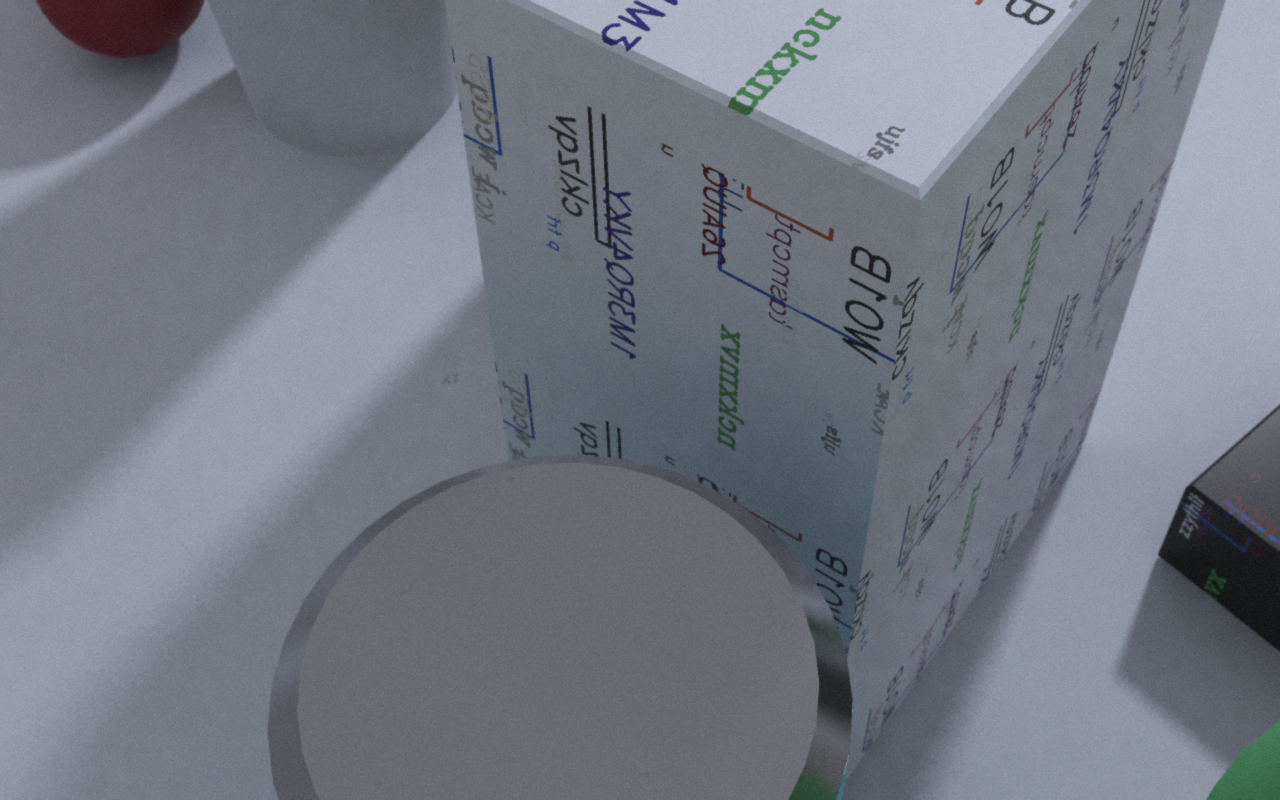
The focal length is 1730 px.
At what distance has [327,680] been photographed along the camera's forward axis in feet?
0.634

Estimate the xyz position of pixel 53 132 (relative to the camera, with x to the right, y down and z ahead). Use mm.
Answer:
(-142, -65, 421)

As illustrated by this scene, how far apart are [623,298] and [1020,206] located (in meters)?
0.054

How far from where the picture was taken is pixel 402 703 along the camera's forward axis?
0.191 metres

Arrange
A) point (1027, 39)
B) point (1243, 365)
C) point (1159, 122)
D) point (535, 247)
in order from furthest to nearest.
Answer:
point (1243, 365) → point (1159, 122) → point (535, 247) → point (1027, 39)

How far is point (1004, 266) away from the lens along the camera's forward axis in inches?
9.03

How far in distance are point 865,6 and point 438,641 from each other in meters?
0.088

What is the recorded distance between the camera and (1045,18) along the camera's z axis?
200 mm

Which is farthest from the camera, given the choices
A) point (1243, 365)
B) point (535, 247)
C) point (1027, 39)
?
point (1243, 365)

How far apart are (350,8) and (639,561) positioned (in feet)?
0.689

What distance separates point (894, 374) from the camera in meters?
0.209

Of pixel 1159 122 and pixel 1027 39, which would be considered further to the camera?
pixel 1159 122

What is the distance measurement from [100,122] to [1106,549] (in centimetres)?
25.7

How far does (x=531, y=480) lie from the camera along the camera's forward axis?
8.23 inches

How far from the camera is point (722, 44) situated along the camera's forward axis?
0.198 m

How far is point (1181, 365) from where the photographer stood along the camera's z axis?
1.219 feet

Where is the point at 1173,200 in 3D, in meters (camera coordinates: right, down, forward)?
(0.123, -0.046, 0.401)

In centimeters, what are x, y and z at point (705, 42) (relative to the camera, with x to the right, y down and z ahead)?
(0.7, -4.1, 19.9)

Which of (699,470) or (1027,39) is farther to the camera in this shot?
(699,470)

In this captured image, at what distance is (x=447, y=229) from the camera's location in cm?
39.9

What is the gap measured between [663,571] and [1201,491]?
0.158 m

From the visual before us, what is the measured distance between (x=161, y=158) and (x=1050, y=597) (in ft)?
0.756

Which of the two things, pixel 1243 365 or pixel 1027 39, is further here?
pixel 1243 365
